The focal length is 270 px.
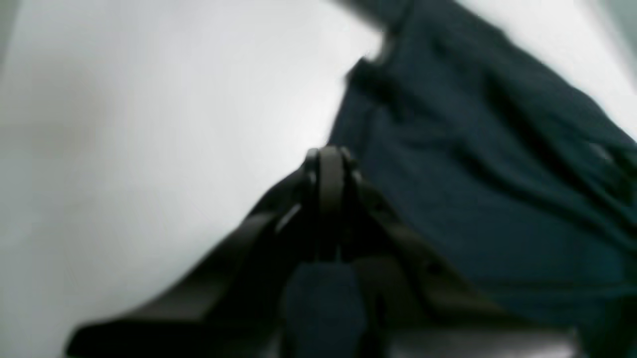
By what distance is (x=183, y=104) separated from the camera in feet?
0.525

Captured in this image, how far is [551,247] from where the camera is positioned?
0.787 feet

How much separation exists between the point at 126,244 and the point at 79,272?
0.023 meters

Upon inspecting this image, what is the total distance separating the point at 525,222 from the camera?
0.775ft

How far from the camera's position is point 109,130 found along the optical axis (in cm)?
14.5

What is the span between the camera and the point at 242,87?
0.174 meters

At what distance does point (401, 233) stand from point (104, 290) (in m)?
0.149

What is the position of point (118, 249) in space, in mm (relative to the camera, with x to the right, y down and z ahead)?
(-106, 35, 138)

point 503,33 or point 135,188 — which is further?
point 503,33

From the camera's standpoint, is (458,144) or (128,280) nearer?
(128,280)

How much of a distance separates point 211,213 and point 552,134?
1.038 feet

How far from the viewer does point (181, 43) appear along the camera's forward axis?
0.542 feet

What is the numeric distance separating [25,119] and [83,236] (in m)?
0.066

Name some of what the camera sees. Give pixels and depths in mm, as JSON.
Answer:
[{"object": "shirt", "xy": [472, 173], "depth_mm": 228}]

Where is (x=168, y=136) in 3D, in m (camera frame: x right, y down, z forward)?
(-0.089, -0.026, 0.154)

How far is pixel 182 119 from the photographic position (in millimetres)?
159

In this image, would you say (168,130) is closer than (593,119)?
Yes

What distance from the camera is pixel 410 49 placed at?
23.0 centimetres
